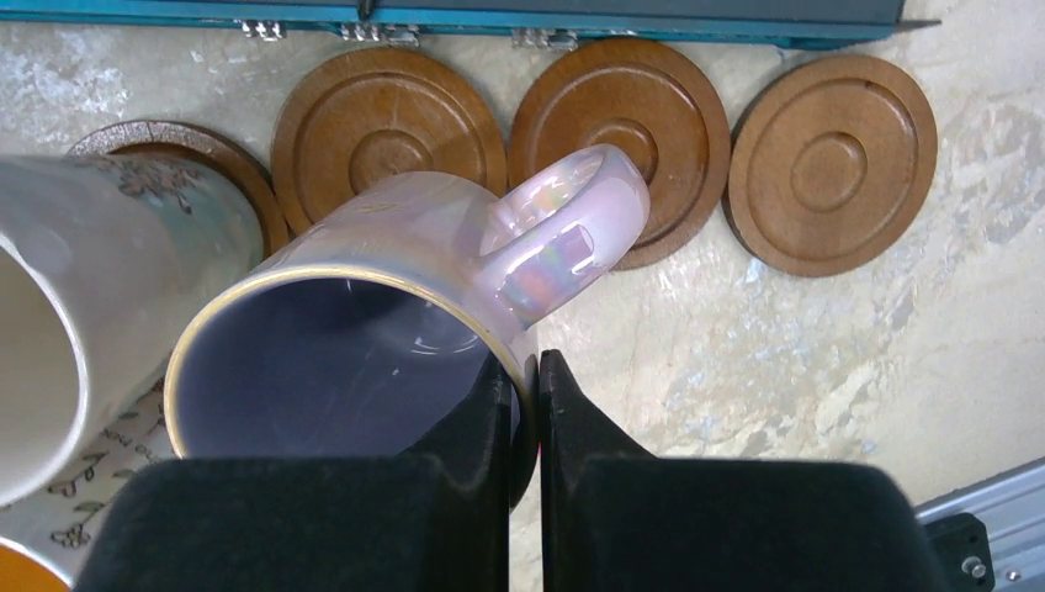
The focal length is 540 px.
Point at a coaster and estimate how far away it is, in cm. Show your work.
Position in the image: (832, 167)
Endpoints: (811, 275), (855, 56)
Size in pixels = sqrt((855 - 811)^2 + (275 - 56)^2) = 223 px
Actual size ≈ 10.7 cm
Depth = focal length * actual size / size in pixels = 540 * 10.7 / 223 = 25.9 cm
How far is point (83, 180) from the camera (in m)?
0.16
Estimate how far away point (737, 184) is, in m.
0.27
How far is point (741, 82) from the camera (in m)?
0.26
